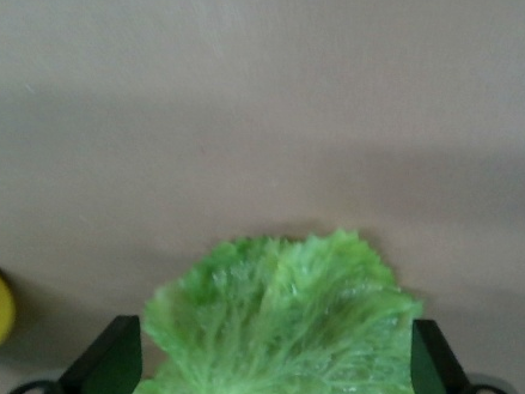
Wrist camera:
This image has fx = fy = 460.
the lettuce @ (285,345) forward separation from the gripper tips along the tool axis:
3.0cm.
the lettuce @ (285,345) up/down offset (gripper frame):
Down: 2.2cm.
